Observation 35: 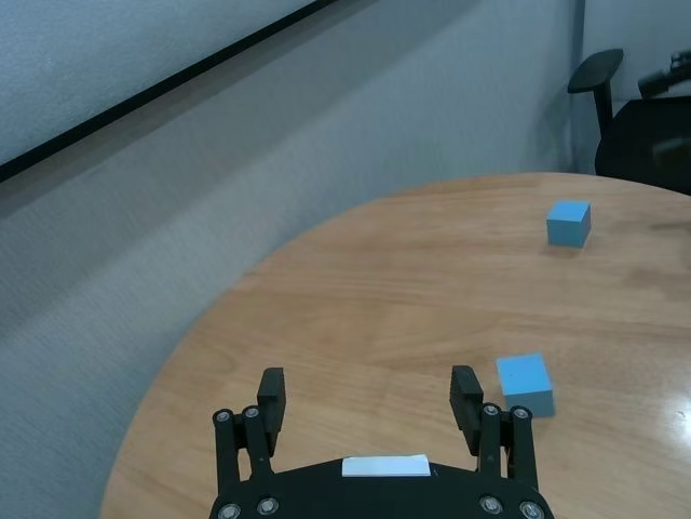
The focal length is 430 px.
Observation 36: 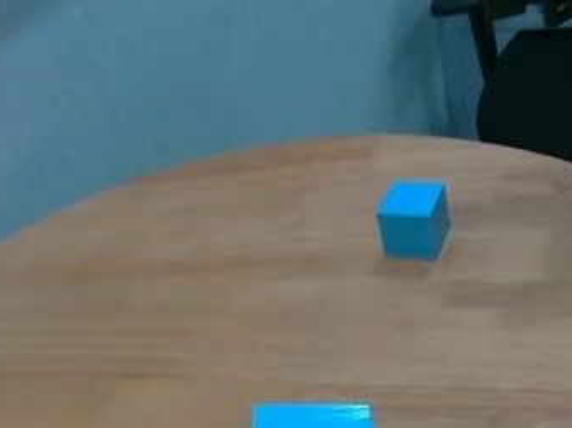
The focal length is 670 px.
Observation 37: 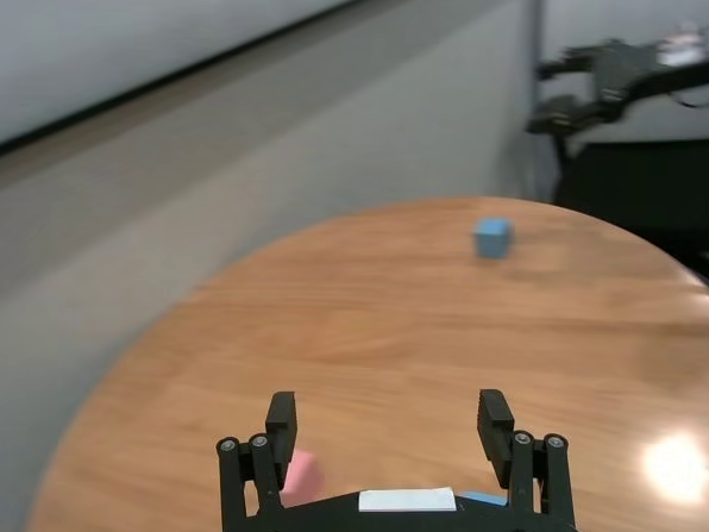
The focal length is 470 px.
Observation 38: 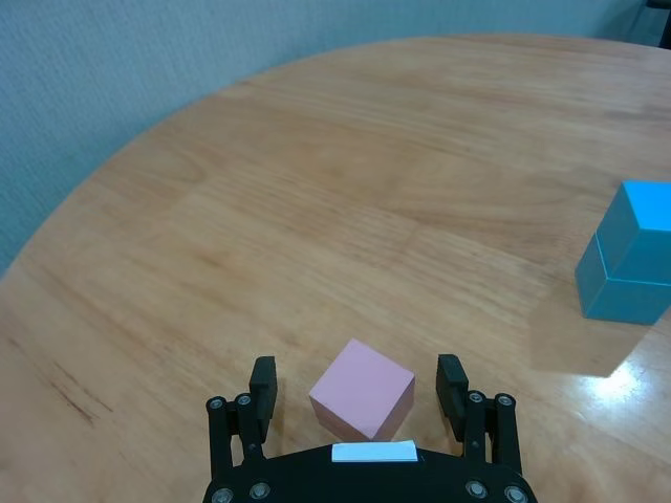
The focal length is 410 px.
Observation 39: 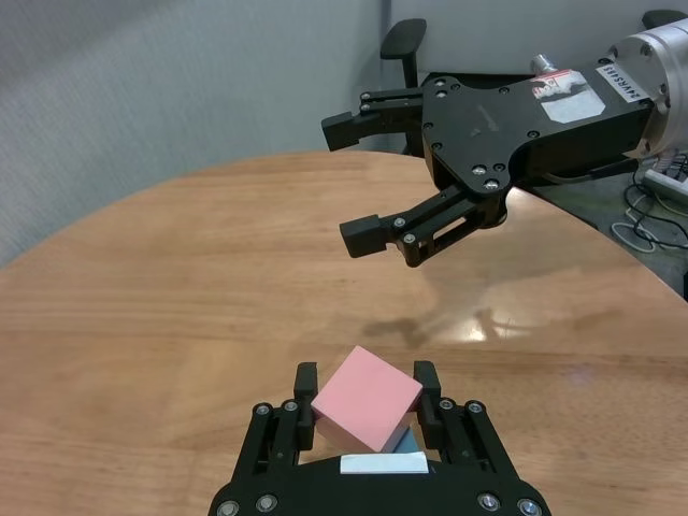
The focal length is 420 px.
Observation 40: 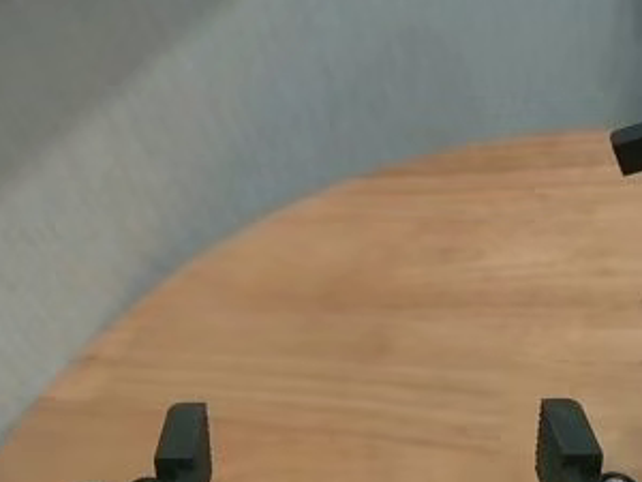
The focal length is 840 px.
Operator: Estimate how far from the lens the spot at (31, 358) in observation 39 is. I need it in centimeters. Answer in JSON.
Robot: {"estimate_cm": 30.9}
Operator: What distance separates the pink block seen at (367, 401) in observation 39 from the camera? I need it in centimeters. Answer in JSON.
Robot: {"estimate_cm": 15.0}
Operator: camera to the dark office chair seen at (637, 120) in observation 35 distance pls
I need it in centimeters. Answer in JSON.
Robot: {"estimate_cm": 110.0}
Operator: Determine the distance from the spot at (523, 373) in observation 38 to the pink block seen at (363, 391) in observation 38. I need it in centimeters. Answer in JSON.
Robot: {"estimate_cm": 8.0}
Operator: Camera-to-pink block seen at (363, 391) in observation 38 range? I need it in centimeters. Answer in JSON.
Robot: {"estimate_cm": 15.7}
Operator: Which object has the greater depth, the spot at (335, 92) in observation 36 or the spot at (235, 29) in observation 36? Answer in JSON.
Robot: {"estimate": "spot at (335, 92) in observation 36"}
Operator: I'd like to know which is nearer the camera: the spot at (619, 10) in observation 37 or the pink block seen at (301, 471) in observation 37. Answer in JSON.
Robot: {"estimate": "pink block seen at (301, 471) in observation 37"}
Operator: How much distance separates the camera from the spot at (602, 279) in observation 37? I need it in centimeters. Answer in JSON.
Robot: {"estimate_cm": 41.3}
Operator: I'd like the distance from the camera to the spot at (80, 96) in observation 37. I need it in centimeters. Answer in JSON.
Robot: {"estimate_cm": 47.9}
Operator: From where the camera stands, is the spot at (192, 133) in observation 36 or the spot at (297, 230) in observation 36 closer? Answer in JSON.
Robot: {"estimate": "spot at (297, 230) in observation 36"}
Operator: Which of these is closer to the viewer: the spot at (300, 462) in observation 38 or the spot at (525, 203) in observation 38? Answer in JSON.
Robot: {"estimate": "spot at (300, 462) in observation 38"}
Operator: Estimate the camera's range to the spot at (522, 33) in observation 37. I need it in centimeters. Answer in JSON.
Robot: {"estimate_cm": 125.4}
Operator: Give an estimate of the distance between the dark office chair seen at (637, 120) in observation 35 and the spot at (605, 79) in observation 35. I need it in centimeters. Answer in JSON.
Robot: {"estimate_cm": 19.8}
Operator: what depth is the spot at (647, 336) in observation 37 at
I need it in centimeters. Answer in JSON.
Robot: {"estimate_cm": 34.8}
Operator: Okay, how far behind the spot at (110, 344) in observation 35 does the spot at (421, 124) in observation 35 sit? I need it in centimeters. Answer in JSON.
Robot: {"estimate_cm": 31.0}
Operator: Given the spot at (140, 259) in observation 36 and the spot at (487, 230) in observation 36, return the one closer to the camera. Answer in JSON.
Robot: {"estimate": "spot at (487, 230) in observation 36"}
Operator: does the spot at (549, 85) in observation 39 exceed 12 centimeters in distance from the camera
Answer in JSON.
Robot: {"estimate": true}
